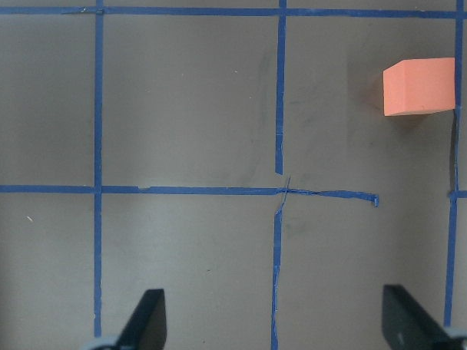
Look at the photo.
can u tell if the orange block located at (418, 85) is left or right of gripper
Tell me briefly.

Right, no doubt.

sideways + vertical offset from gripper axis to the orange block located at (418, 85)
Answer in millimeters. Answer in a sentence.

The gripper should go 190 mm to the right and 126 mm up.

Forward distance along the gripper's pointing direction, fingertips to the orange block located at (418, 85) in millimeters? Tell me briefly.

276 mm more.

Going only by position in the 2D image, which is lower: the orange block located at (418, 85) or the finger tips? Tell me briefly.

In the 2D image, the finger tips appear lower than the orange block located at (418, 85).

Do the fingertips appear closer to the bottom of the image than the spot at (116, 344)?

No.

